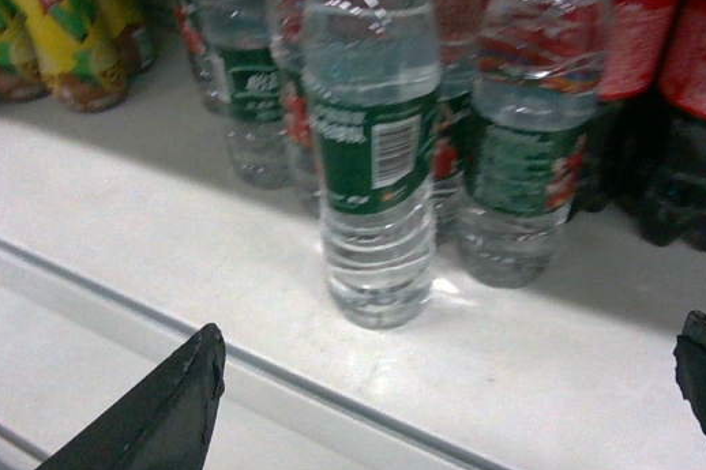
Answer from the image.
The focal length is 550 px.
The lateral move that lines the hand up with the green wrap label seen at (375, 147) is 1.9 centimeters to the left.
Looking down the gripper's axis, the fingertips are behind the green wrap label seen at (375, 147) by 13.3 centimeters.
